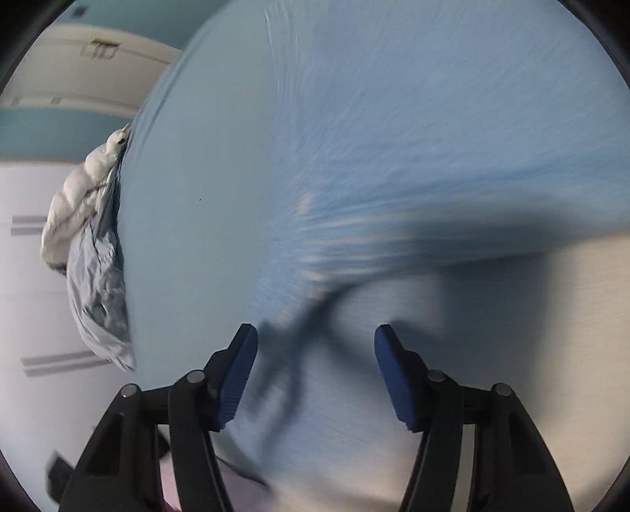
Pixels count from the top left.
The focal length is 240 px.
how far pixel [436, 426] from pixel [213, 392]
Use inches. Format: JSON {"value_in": 2.8}
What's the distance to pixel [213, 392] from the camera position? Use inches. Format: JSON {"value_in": 2.7}
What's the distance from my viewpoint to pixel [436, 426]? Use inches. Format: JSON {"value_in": 2.0}
